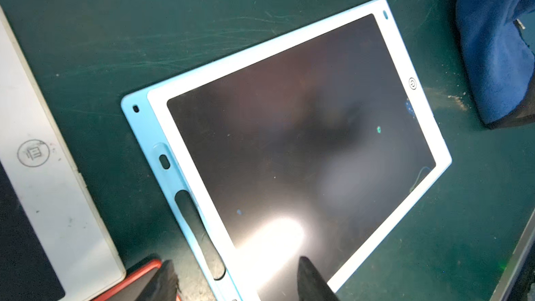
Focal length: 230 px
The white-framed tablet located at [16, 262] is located 4.2 inches from the end effector's fingertips.
